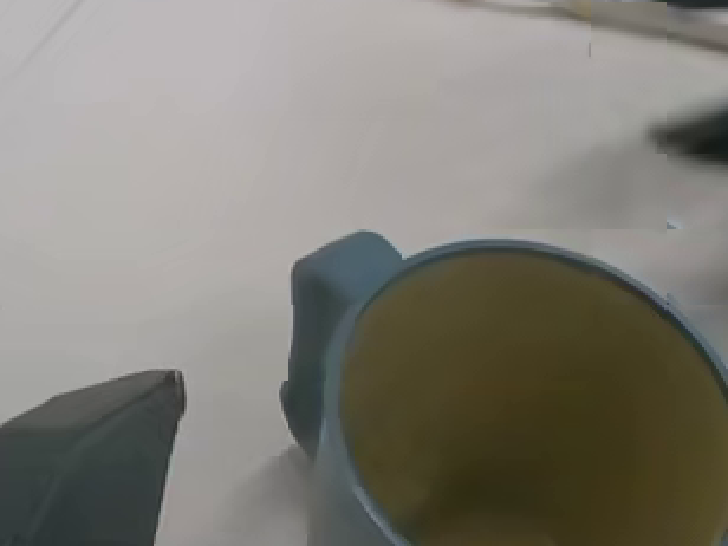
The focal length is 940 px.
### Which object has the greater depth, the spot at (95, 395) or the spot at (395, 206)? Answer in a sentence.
I'd go with the spot at (395, 206).

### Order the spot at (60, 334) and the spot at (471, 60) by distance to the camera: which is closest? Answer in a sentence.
The spot at (60, 334) is nearer.

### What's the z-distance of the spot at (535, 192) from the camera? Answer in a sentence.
That's 12.9 in.

